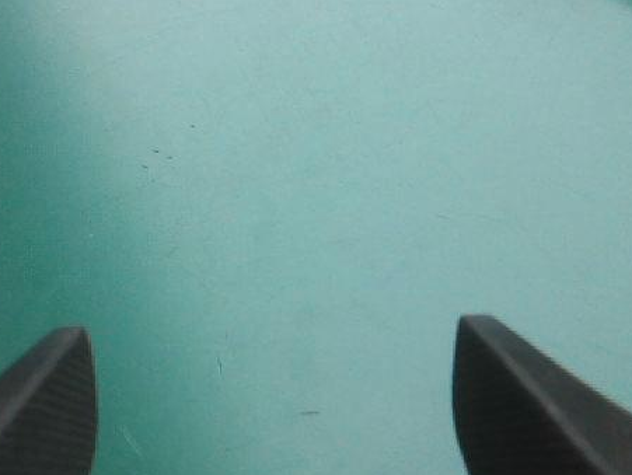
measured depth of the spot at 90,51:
46 cm
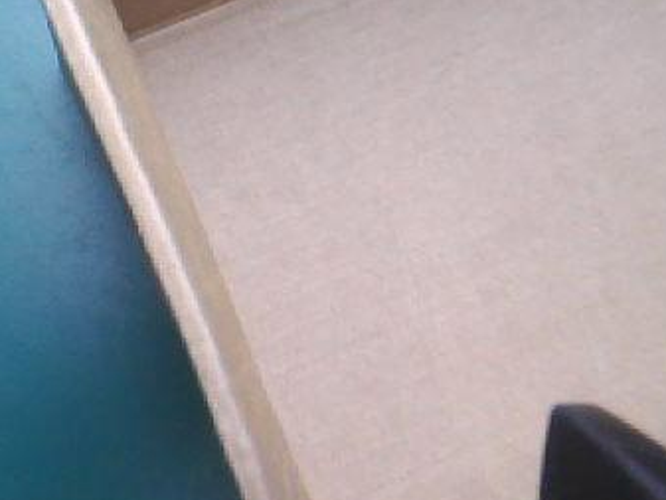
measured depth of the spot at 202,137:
26 cm
